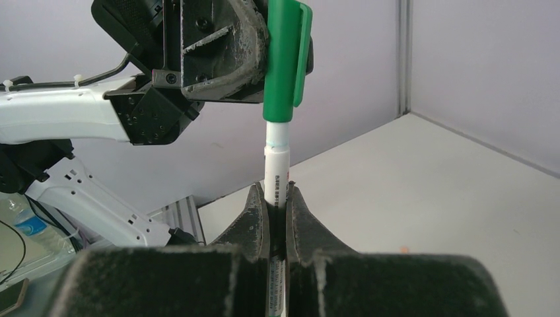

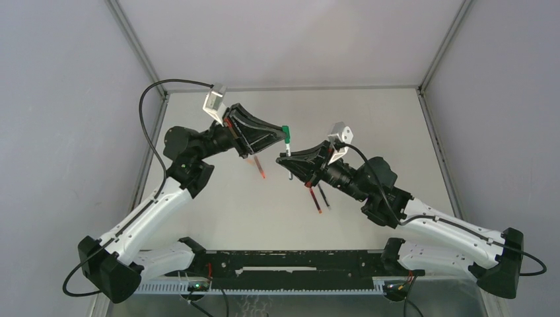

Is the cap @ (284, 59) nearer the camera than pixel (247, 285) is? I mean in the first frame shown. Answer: No.
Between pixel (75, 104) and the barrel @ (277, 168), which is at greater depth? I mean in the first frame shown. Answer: Pixel (75, 104).
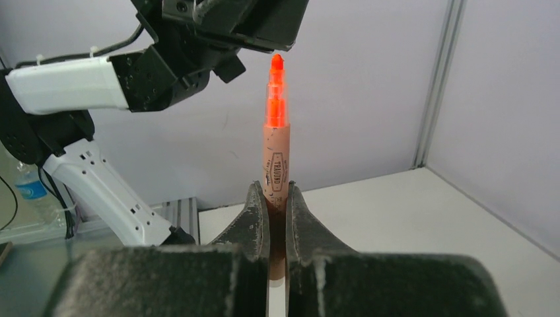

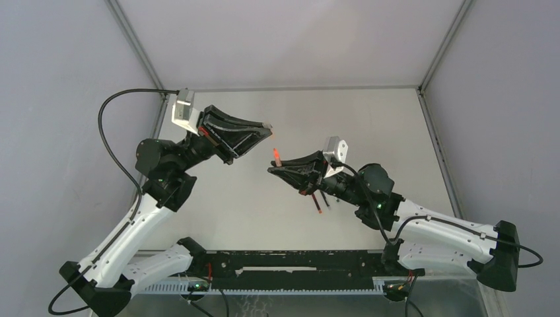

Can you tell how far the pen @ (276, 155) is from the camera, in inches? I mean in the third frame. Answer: 4.4 inches.
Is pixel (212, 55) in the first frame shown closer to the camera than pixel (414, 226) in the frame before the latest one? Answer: Yes.
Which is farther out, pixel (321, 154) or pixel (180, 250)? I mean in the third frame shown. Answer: Pixel (321, 154).
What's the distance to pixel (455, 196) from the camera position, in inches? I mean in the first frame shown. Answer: 23.4 inches.
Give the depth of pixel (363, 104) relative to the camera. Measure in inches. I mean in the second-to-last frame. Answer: 31.5 inches.
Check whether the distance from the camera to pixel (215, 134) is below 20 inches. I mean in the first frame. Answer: No.
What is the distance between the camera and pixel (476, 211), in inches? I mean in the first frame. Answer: 21.9 inches.
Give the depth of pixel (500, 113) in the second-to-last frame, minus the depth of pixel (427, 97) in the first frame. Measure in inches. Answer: -6.7 inches.
